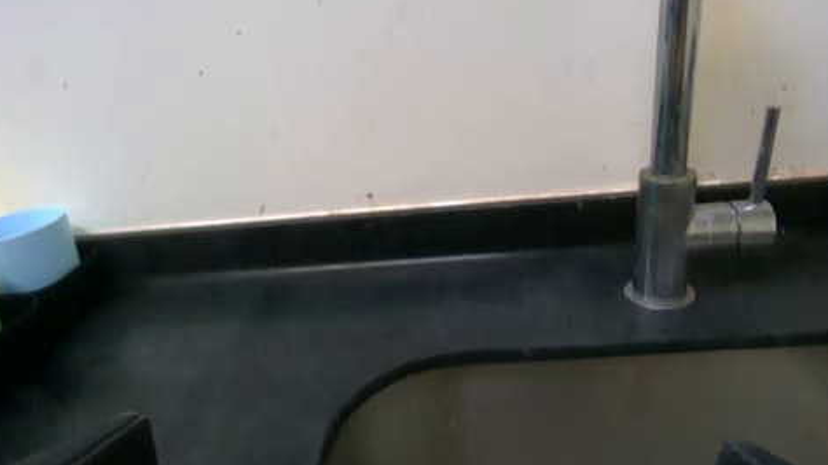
How much more must the gripper move forward for its fingers to be level with the faucet at 678,112? Answer in a sentence. I'd say 30.1 centimetres.
In which lateral direction, left or right, does the faucet at 678,112 sit relative to the gripper? Answer in a sentence. Pretty sure it's right.
